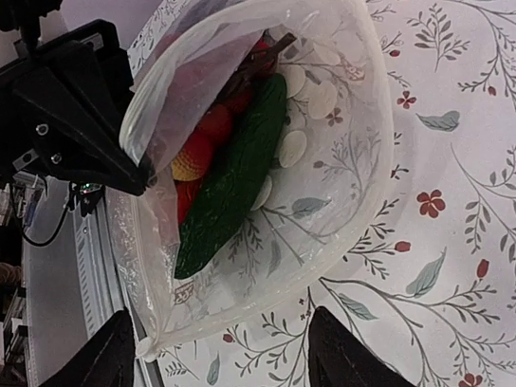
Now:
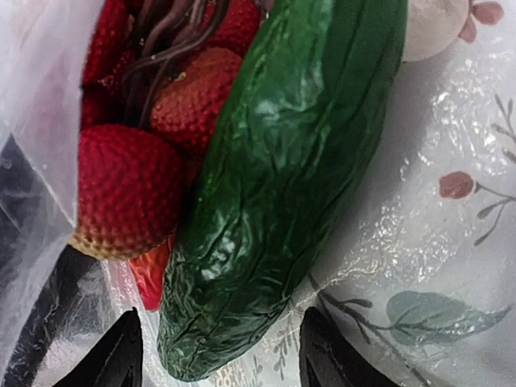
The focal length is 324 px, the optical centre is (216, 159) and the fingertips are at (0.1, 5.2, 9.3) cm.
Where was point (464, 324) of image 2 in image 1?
[319, 206]
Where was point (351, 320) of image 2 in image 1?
[276, 216]
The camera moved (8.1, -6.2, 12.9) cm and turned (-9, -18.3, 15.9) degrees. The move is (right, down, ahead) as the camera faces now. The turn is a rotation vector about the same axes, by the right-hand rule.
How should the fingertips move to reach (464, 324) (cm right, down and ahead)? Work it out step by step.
Match in image 1: (319, 206)
Lens distortion: too large to triangulate
Depth by eye ≈ 4.7 cm
Right of the camera ≈ 5.2 cm
Down from the camera ≈ 3.4 cm
From the fingertips = (right, down, depth) - fingertips = (5.2, 3.4, 4.7) - (0.1, 5.2, 9.3) = (5.1, -1.8, -4.6) cm
Between the fingers? no
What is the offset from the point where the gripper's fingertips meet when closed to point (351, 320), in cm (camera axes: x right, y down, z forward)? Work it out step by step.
Match in image 1: (276, 216)
Lens distortion: too large to triangulate
Depth by eye ≈ 7.8 cm
Right of the camera ≈ 3.8 cm
Down from the camera ≈ 4.5 cm
From the fingertips = (right, down, depth) - fingertips = (3.8, 4.5, 7.8) - (0.1, 5.2, 9.3) = (3.7, -0.7, -1.5) cm
Between the fingers? maybe
